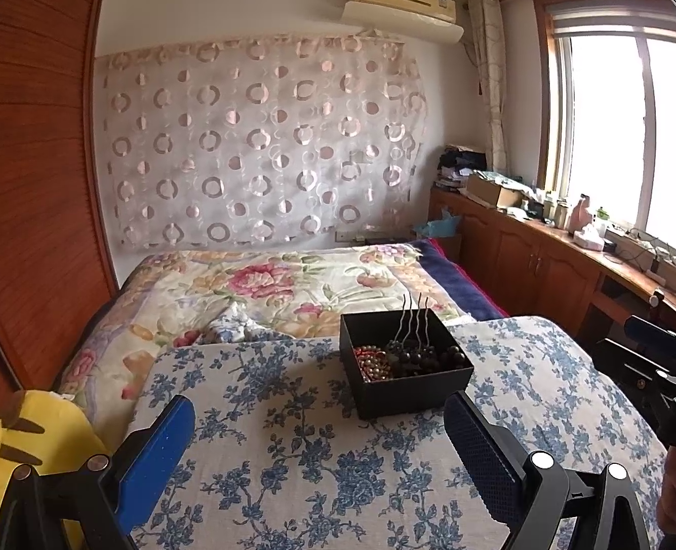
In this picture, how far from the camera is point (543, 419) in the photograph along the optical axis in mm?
290

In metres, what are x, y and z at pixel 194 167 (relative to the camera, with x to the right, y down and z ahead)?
(-0.928, -0.730, 1.816)

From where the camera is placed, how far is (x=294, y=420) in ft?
0.982

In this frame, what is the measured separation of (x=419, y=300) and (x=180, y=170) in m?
1.685

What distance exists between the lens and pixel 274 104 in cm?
179.1

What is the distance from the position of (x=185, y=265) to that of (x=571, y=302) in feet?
5.823

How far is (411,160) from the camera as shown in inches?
84.77

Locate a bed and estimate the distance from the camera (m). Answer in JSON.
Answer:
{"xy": [320, 471], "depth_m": 0.244}

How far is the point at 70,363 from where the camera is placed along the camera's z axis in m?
0.611

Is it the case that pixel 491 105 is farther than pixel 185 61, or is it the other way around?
pixel 491 105

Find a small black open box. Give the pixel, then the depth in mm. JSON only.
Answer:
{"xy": [405, 364], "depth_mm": 357}

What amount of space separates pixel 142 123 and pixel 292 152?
105.1 cm

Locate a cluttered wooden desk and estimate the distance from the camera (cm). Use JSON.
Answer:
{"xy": [549, 248], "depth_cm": 129.1}

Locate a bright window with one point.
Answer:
(649, 141)

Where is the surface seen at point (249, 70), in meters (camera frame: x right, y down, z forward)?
(-0.538, -1.343, 1.651)

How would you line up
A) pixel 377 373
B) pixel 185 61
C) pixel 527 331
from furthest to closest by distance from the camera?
pixel 185 61 > pixel 527 331 > pixel 377 373

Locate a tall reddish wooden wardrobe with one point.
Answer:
(16, 191)

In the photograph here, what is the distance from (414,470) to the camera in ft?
0.806

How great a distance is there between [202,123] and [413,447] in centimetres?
207.8

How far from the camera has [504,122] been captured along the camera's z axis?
1832 mm

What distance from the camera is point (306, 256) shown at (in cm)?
144.7

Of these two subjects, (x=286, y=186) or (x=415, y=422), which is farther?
(x=286, y=186)

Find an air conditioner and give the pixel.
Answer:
(401,3)
